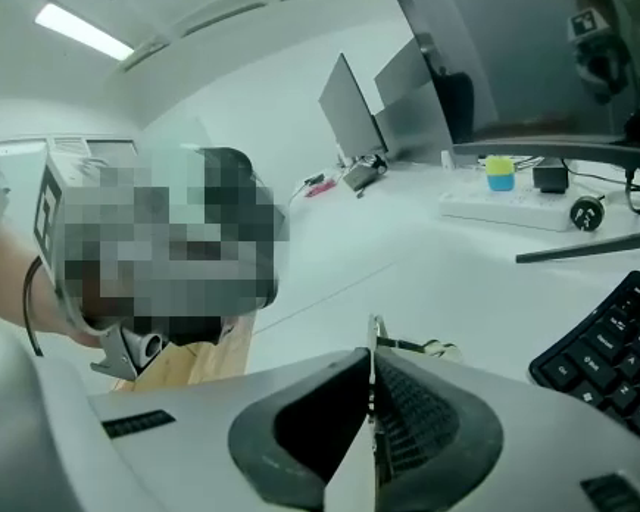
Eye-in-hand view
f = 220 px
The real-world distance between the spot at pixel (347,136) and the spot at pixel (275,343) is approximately 39.1 inches.
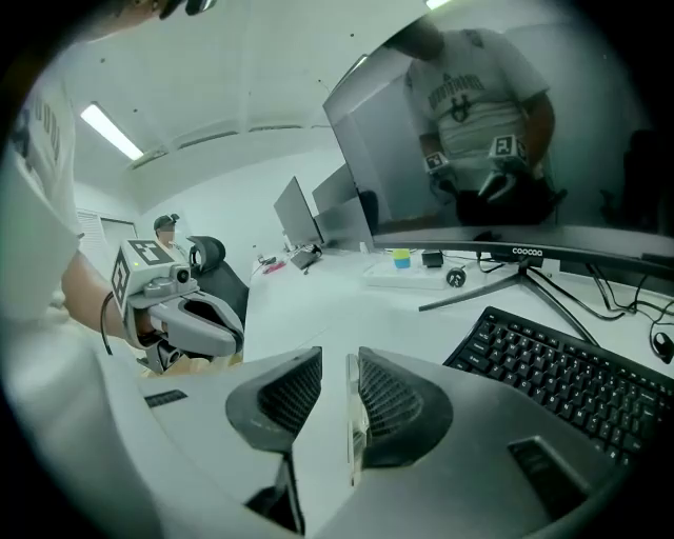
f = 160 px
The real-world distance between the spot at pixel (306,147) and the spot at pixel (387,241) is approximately 154.7 inches.
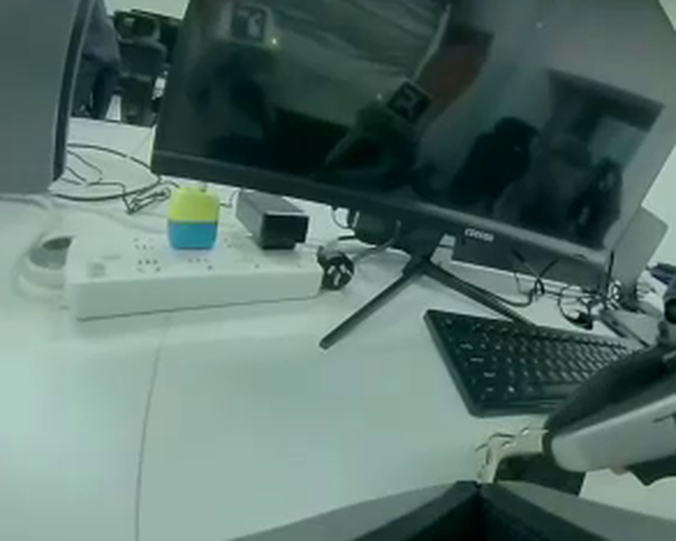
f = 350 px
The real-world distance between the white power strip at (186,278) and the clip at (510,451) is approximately 10.6 inches.
